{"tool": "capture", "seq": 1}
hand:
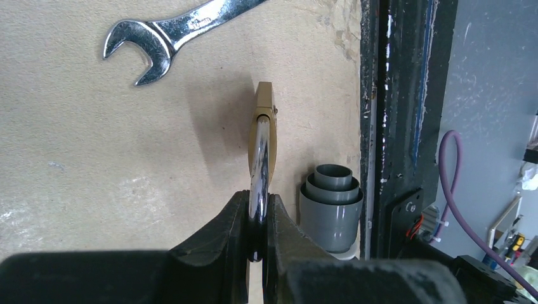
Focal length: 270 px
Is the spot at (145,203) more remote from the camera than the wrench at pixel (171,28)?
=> Yes
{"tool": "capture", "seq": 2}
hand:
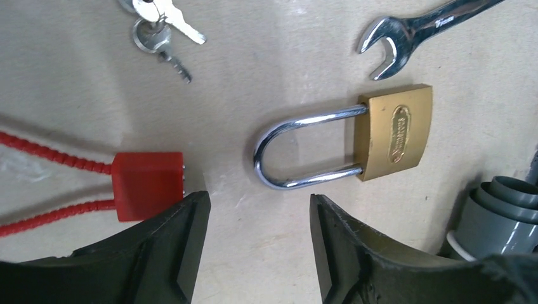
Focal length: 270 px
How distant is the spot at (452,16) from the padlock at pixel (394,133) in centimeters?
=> 7.5 cm
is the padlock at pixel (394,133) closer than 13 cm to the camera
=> No
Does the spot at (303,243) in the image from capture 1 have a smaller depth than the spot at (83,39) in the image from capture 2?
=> Yes
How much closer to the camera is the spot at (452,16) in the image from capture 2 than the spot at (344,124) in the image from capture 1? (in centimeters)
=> 10.1 cm
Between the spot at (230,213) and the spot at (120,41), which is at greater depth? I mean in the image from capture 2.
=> The spot at (230,213)
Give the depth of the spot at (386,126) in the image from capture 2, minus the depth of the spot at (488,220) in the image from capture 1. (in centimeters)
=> -44.2 cm
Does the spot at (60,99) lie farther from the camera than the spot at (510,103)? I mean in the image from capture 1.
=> No
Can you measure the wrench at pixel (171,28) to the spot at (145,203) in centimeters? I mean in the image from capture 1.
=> 10.7 cm
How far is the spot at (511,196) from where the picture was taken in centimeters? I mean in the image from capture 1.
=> 65.2 cm
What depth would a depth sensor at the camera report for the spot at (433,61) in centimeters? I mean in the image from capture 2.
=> 17.2 cm
